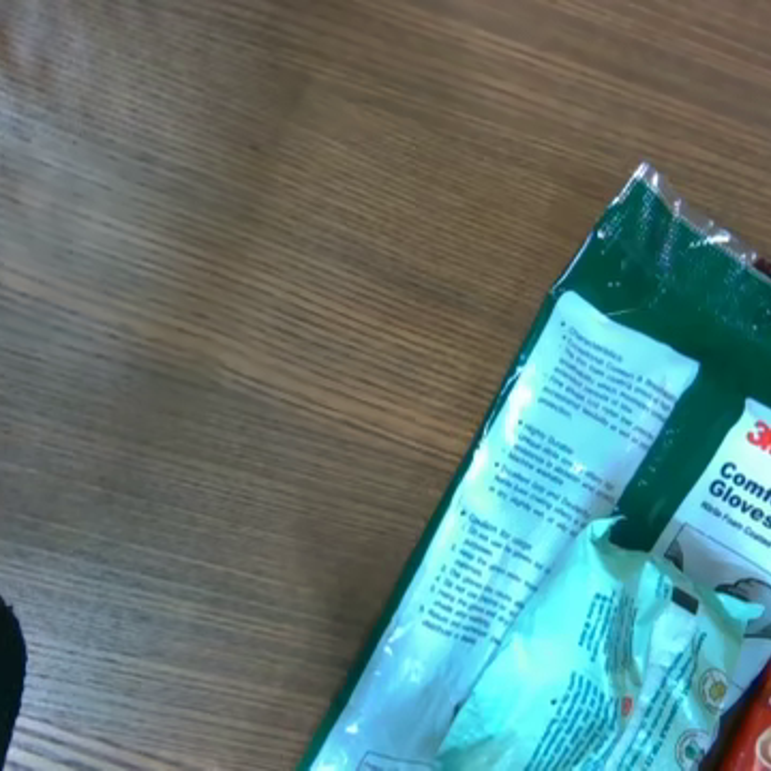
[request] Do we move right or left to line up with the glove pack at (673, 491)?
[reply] right
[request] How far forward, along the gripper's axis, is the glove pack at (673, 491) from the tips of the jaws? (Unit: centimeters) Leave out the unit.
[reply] 12.1
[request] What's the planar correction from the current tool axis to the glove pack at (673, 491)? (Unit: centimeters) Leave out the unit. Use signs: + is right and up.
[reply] 8.6, -6.0
